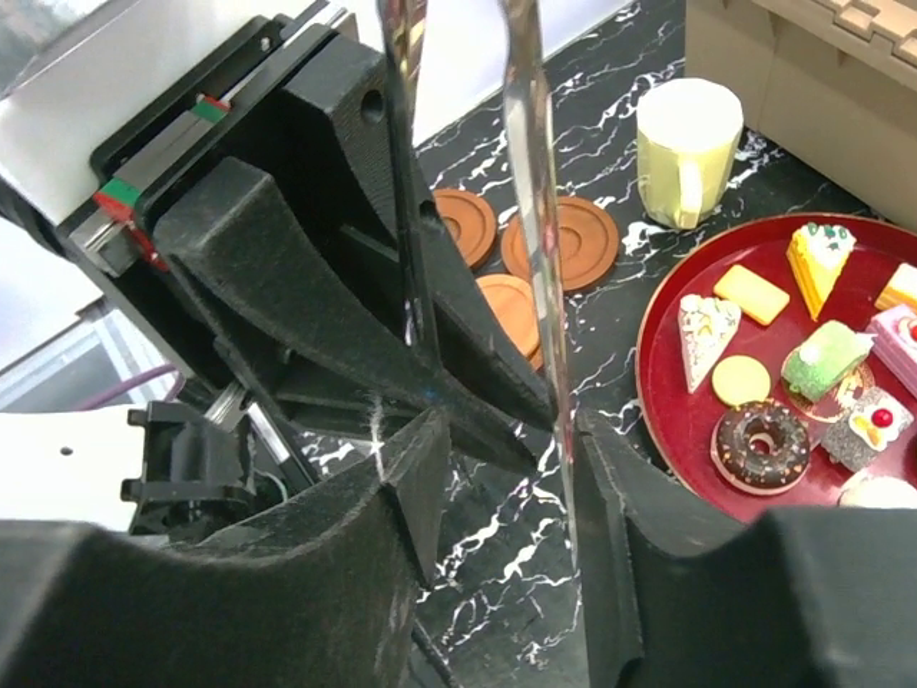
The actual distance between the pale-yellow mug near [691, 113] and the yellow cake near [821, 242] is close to 149 millimetres.
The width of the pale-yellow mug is 75 millimetres.
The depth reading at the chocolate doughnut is 433 millimetres.
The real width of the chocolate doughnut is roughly 67 millimetres.
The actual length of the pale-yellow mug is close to 127 millimetres.
